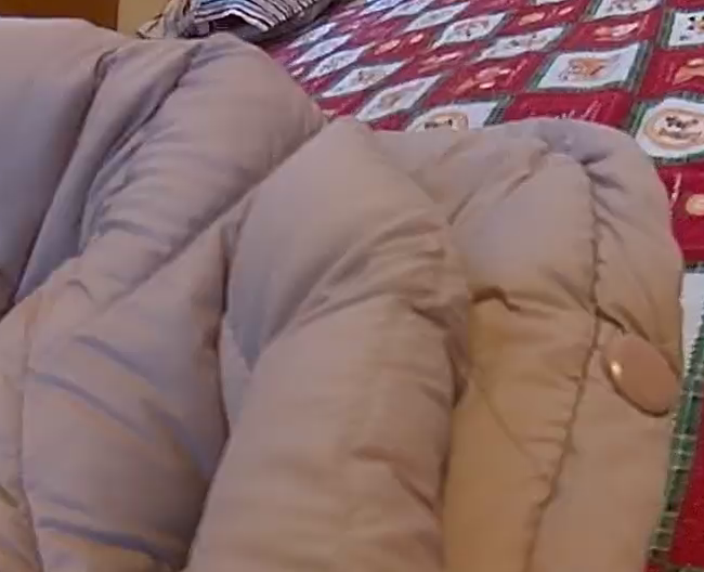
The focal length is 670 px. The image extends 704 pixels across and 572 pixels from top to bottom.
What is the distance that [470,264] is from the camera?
10.8cm

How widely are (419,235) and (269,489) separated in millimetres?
50

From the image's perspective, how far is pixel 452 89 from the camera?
55.7 centimetres

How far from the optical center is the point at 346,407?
0.266 feet

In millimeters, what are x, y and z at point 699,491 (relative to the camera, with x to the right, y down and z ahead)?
(125, 69, 205)

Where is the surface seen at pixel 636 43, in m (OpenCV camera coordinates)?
(0.236, -0.207, 0.494)

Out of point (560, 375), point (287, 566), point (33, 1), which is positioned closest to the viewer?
point (287, 566)

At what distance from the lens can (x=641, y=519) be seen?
81 millimetres

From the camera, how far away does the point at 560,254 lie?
0.105 metres

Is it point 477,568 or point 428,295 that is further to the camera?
point 428,295

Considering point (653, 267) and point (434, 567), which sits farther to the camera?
point (653, 267)

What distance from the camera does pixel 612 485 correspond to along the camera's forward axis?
3.29 inches

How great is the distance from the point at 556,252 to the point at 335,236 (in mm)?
36

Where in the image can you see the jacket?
[153, 302]

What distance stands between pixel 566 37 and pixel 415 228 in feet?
1.826

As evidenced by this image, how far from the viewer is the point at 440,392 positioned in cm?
8.5

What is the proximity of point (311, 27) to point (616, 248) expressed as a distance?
110.0cm

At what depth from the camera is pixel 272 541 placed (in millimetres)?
67
